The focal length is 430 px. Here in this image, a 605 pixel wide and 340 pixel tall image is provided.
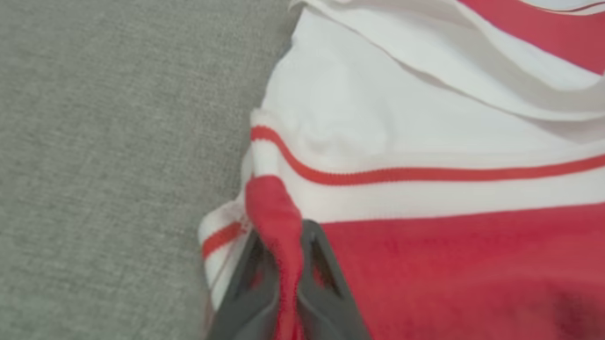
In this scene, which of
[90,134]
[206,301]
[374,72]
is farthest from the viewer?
[374,72]

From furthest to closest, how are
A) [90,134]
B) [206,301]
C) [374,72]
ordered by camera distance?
[374,72] → [90,134] → [206,301]

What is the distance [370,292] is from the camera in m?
0.10

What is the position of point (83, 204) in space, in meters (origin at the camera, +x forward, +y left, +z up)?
(0.105, 0.054, -0.008)

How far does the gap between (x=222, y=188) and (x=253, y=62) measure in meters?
0.06

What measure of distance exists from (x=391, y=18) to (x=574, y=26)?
0.400 ft

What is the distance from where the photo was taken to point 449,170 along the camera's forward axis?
12.4cm

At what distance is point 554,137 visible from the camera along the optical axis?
5.74 inches

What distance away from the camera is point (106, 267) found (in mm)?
95

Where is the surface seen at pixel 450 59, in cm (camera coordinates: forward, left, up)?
(15.8, -5.3, 3.9)

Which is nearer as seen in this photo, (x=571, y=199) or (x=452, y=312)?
(x=452, y=312)

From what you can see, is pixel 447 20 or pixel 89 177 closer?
pixel 89 177

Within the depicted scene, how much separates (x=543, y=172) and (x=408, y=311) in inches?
2.69

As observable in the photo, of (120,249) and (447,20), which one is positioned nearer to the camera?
(120,249)

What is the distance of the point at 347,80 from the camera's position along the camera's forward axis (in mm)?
142

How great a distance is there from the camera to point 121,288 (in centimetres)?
9.3

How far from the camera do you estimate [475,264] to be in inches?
4.19

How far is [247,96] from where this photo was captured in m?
0.14

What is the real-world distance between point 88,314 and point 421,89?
11.9 centimetres

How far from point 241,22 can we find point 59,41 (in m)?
0.07

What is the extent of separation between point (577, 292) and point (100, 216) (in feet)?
0.38

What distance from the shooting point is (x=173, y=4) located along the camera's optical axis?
17.7cm

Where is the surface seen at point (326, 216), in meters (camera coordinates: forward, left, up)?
(0.108, -0.006, -0.012)
